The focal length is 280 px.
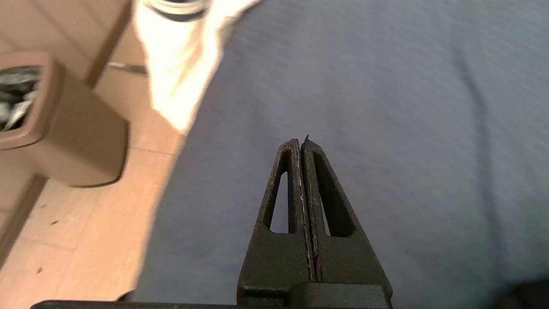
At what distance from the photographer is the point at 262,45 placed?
0.21 metres

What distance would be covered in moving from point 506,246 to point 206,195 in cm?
15.7

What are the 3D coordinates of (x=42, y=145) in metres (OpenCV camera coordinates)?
(-0.550, -0.031, 0.643)

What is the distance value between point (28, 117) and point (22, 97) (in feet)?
0.55

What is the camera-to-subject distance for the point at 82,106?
737mm

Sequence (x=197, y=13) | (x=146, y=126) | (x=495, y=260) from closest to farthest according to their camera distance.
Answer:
(x=495, y=260), (x=197, y=13), (x=146, y=126)

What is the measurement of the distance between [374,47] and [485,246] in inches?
5.45

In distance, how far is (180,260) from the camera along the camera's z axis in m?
0.15

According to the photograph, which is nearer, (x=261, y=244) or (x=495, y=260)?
(x=261, y=244)

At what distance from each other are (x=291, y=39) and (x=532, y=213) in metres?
0.18

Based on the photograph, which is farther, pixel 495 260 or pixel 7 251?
pixel 7 251

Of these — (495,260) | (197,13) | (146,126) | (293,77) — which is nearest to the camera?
(495,260)

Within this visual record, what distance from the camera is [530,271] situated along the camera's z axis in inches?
5.03

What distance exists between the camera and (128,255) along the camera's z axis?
794 mm

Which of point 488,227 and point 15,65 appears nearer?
point 488,227

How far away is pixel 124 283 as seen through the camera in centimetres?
77.0

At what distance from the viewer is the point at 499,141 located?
153mm

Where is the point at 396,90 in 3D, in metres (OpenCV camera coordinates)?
(0.078, -0.044, 0.176)

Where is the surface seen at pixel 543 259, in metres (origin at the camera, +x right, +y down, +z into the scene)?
(0.126, 0.047, 0.128)

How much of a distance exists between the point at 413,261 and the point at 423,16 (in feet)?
0.57

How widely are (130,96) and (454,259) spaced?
1127 mm

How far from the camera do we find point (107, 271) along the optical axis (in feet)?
2.57

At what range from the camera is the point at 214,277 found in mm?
140
